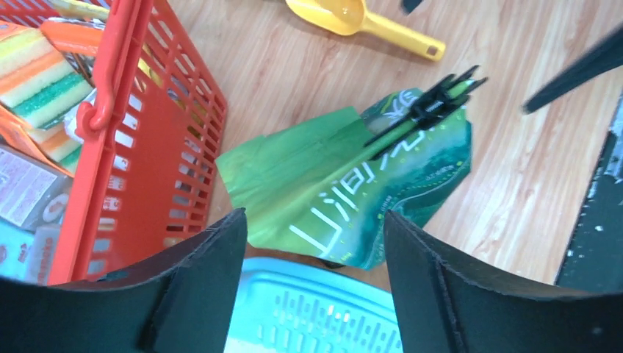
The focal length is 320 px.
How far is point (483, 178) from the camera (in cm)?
39.2
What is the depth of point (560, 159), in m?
0.383
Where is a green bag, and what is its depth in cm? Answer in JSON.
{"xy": [317, 194], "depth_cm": 21.9}
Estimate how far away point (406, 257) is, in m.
0.110
